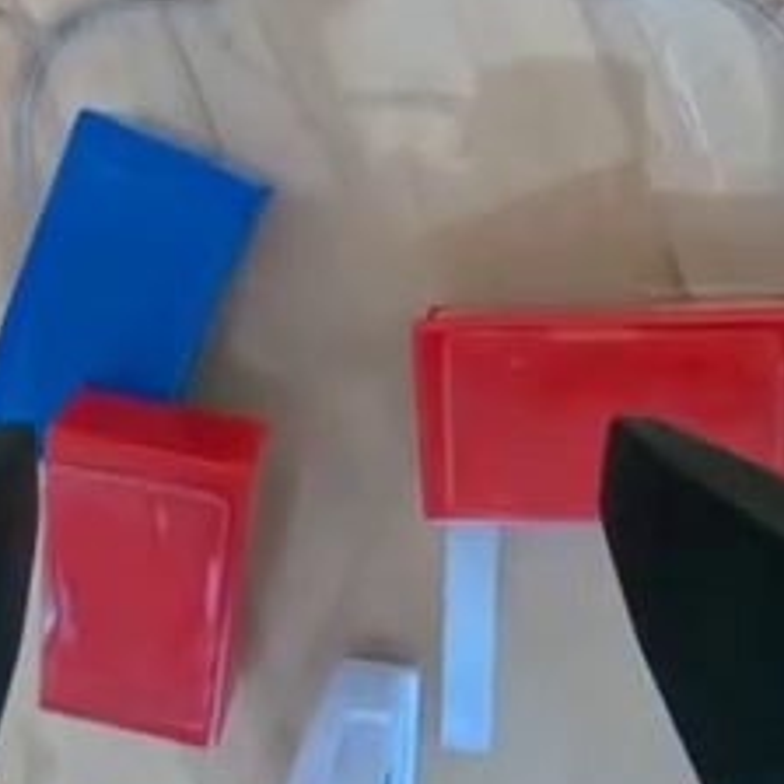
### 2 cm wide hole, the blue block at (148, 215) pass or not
no

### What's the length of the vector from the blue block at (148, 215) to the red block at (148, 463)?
approximately 4.3 cm

